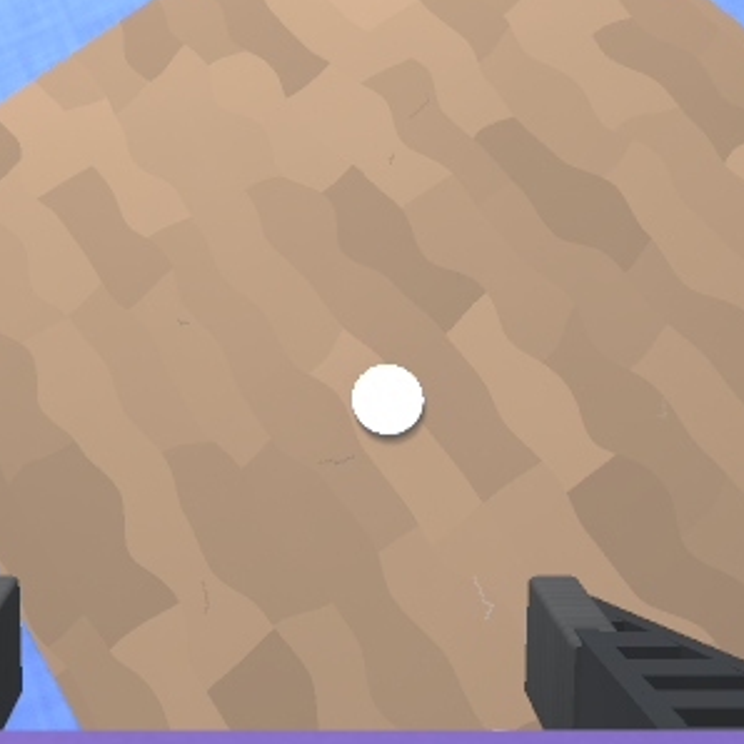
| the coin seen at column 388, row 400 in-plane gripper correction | right by 3 cm; up by 0 cm |
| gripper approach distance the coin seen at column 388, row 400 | 12 cm |
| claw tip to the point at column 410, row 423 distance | 12 cm |
